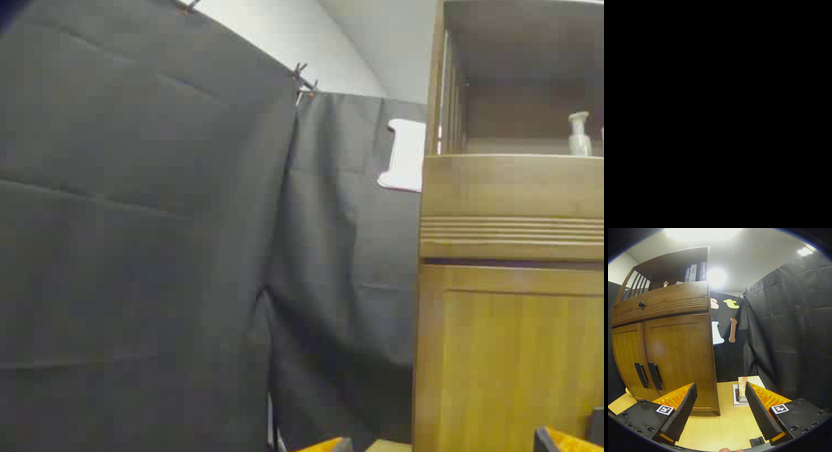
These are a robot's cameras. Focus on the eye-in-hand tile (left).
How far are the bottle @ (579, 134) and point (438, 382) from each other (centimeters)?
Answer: 60.3 cm
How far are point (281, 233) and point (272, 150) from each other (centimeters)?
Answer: 32.8 cm
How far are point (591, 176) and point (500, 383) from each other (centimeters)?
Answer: 36.3 cm
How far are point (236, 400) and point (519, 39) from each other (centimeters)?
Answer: 126.4 cm
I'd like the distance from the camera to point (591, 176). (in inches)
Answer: 14.3 in
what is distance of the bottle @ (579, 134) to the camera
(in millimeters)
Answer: 527 mm
